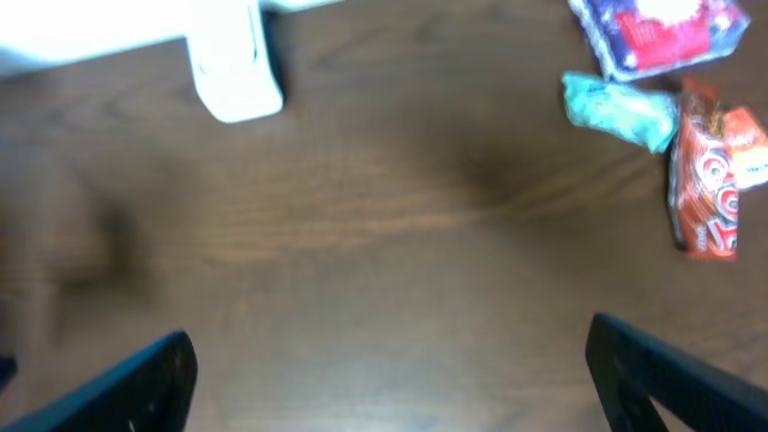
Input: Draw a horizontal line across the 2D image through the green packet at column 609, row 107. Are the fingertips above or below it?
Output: Below
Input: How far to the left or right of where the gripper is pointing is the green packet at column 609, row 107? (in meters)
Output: Right: 0.229 meters
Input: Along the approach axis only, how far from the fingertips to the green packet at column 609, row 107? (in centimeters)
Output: 33.1 centimeters
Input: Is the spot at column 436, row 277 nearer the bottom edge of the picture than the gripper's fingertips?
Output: No
